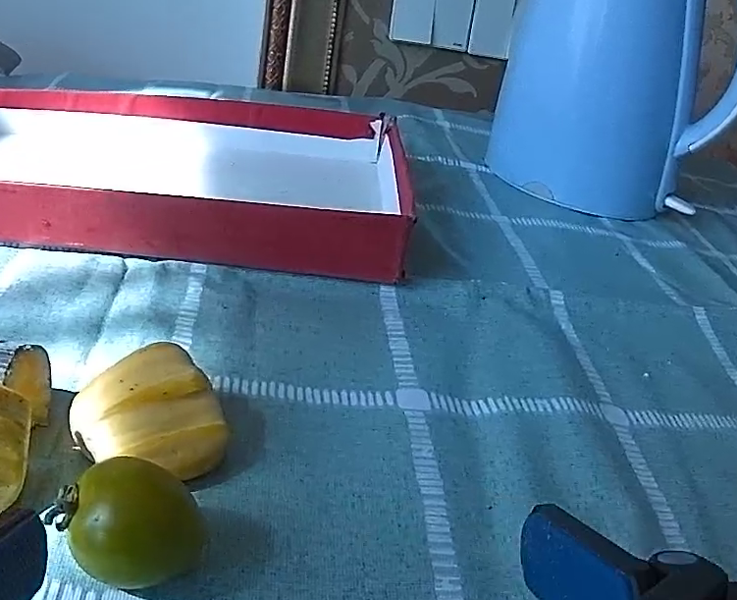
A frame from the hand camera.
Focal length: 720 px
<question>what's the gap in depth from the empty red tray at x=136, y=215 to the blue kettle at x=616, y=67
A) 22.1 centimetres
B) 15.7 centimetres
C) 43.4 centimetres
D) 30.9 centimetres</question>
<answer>B) 15.7 centimetres</answer>
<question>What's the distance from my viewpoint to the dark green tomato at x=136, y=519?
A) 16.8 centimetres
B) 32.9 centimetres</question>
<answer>A) 16.8 centimetres</answer>
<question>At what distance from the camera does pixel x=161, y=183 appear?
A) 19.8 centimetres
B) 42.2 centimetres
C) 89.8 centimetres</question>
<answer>B) 42.2 centimetres</answer>
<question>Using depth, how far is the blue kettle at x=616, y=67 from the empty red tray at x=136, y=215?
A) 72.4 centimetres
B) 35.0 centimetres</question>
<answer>B) 35.0 centimetres</answer>
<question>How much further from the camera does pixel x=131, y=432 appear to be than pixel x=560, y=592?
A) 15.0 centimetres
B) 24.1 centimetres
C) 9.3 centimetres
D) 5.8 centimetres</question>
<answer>C) 9.3 centimetres</answer>
